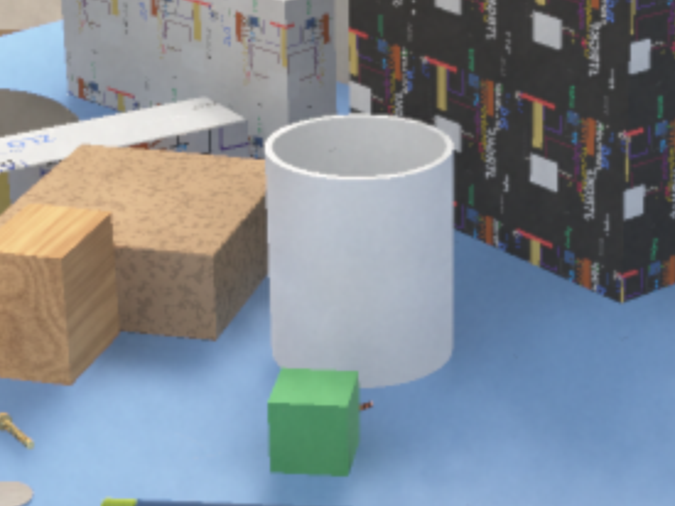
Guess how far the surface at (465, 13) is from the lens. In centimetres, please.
114.0 cm
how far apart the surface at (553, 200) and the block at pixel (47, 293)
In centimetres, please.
26.5 cm
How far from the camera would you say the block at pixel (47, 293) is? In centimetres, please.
101.2 cm
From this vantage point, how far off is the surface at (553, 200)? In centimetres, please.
112.1 cm
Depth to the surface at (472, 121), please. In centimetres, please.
115.7 cm
